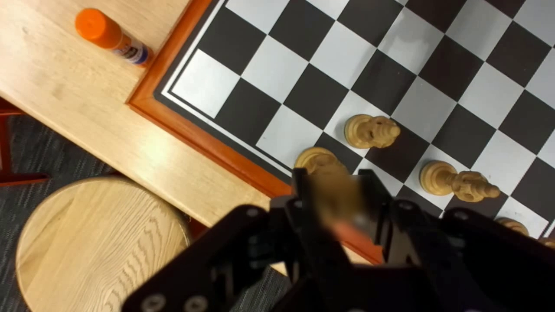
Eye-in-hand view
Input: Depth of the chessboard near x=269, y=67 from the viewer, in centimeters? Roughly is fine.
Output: 25 centimeters.
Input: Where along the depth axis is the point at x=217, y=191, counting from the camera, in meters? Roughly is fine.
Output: 0.28 meters.
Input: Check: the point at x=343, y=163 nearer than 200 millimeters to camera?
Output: No.
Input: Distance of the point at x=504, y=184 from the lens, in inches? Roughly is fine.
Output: 10 inches.
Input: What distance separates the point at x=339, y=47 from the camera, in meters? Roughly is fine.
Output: 0.25 meters.
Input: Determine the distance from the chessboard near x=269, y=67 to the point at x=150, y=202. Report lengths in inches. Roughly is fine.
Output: 17 inches.
